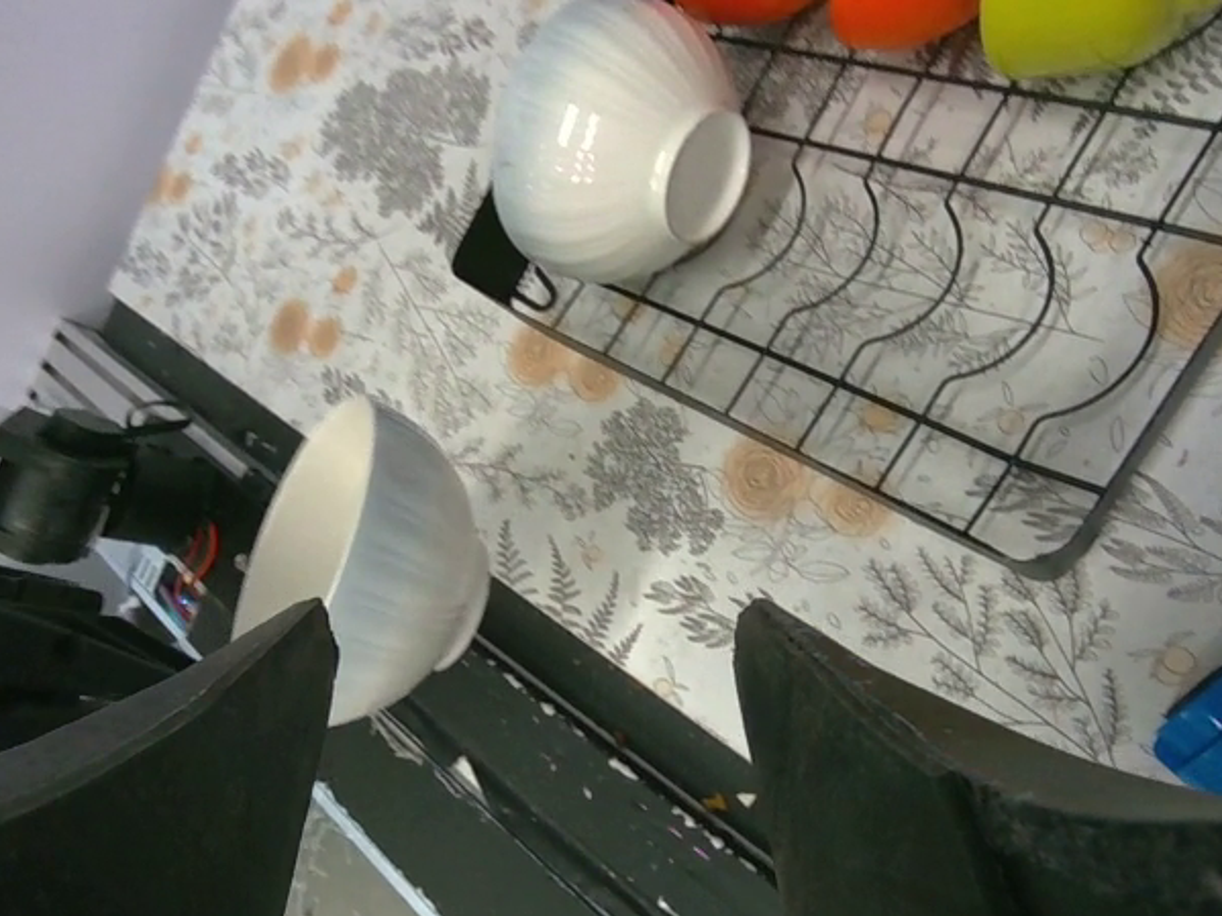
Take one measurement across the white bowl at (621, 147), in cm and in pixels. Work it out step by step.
Physical size ≈ 10.3 cm
Edge pixels: (496, 140), (749, 140)
Size in pixels = 749 - 496 = 253 px
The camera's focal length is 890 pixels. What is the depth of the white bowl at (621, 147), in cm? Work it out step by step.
Distance from the camera = focal length · physical size / size in pixels = 890 · 10.3 / 253 = 36.2 cm
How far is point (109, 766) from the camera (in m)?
0.08
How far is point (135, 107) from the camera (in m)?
0.76
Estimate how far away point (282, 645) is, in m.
0.12
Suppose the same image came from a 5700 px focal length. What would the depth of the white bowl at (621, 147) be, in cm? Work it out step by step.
Distance from the camera = focal length · physical size / size in pixels = 5700 · 10.3 / 253 = 232.1 cm
